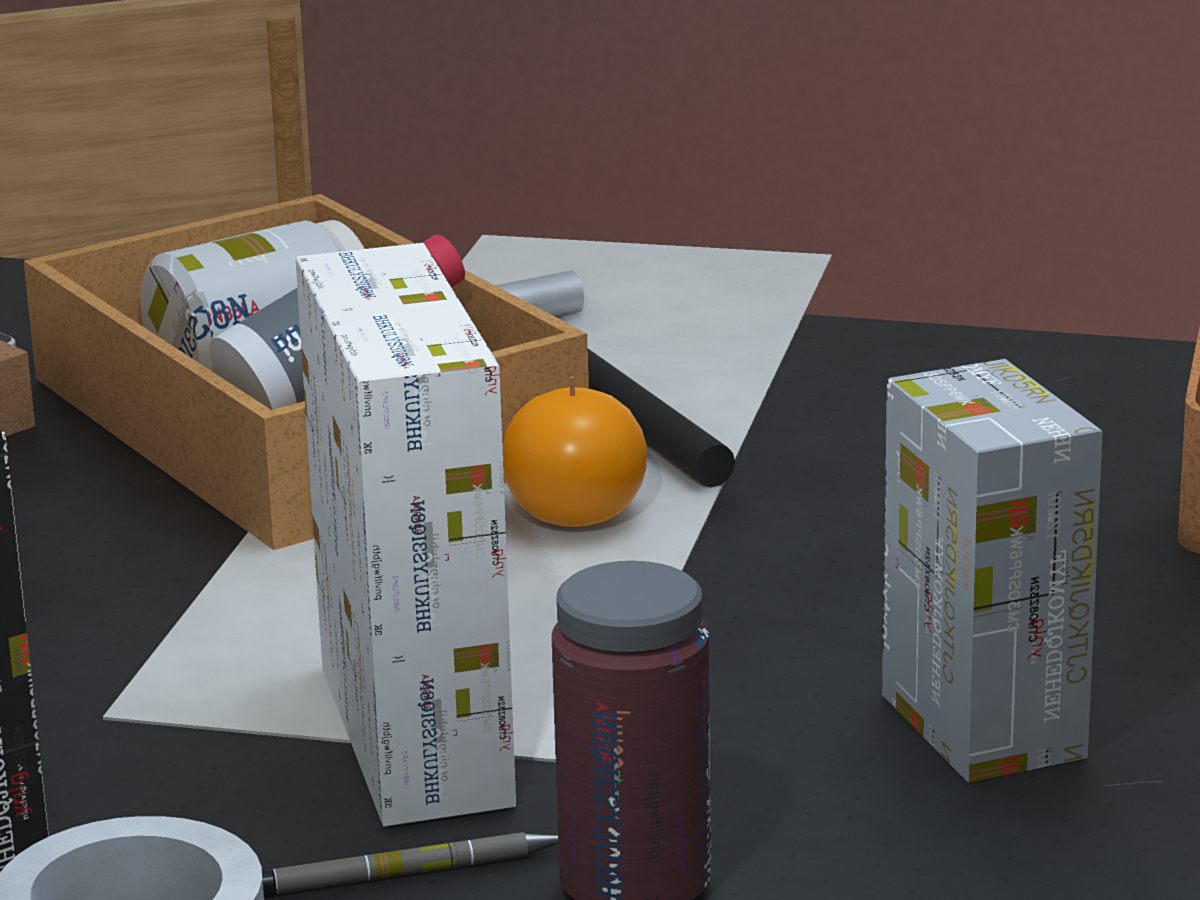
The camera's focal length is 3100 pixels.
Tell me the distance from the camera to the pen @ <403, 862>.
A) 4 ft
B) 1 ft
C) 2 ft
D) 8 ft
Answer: A) 4 ft
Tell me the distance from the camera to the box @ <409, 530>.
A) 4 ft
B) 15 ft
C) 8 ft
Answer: A) 4 ft
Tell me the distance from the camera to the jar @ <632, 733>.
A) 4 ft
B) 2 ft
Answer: A) 4 ft
